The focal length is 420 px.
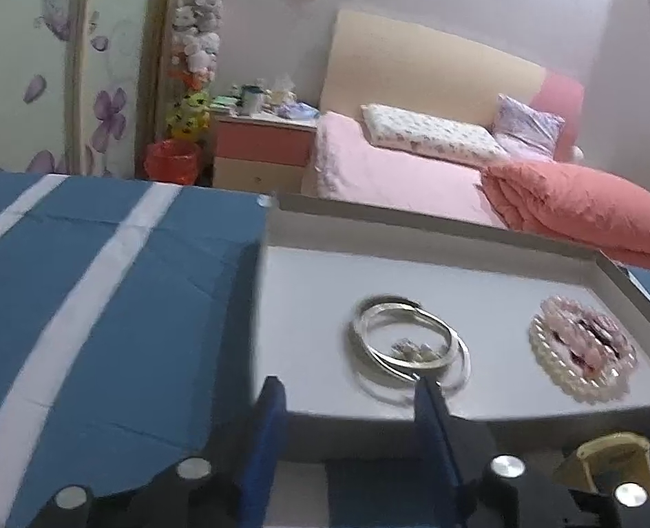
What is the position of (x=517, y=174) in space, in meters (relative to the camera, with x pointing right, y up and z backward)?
(0.647, 0.311, -1.310)

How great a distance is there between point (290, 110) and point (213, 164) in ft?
1.521

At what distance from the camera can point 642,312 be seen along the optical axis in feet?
0.982

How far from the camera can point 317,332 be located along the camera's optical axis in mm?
245

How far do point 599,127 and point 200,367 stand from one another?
2833mm

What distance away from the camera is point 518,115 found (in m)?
1.999

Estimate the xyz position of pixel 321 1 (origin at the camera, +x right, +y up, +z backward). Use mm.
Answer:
(-35, 1334, -1848)

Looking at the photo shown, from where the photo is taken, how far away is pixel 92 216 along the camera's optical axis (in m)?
0.317

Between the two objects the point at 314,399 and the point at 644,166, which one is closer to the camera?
the point at 314,399

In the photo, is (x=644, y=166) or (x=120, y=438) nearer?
(x=120, y=438)

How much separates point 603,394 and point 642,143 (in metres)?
2.969

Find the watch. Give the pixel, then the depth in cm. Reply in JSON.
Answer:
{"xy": [613, 452], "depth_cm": 15.5}

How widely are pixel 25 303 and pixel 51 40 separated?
4.096ft

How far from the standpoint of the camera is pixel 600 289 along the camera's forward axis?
35.3 centimetres

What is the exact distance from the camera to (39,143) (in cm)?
108.6

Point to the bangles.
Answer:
(407, 343)

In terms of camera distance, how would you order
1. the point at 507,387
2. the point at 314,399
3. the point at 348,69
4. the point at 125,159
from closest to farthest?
the point at 314,399
the point at 507,387
the point at 125,159
the point at 348,69

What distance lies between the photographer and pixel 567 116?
6.819ft

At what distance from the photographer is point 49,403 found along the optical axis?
0.536 feet
